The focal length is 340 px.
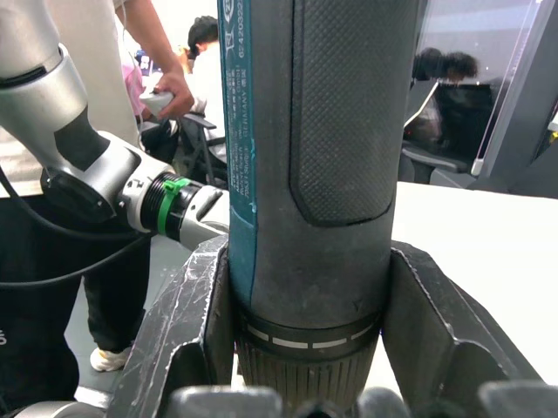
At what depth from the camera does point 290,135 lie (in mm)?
60

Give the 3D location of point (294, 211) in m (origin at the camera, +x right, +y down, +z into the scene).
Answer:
(0.002, 0.001, 0.064)

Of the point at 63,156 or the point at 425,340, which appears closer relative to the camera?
the point at 425,340

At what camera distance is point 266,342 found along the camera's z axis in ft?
0.252

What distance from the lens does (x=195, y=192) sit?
28.0 centimetres

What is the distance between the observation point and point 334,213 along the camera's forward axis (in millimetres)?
64

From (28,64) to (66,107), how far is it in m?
0.035

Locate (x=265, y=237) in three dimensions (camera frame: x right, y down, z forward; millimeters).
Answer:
(-4, 6, 67)

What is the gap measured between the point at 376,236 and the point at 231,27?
0.049 metres

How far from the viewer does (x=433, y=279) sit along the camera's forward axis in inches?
2.73

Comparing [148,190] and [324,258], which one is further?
[148,190]

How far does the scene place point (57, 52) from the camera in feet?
0.770

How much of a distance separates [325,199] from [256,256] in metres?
0.018

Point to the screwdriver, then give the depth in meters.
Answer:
(305, 131), 0.060 meters

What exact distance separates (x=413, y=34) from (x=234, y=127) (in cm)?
3.7

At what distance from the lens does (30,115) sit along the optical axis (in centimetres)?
23.5

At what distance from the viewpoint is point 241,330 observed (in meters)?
0.081
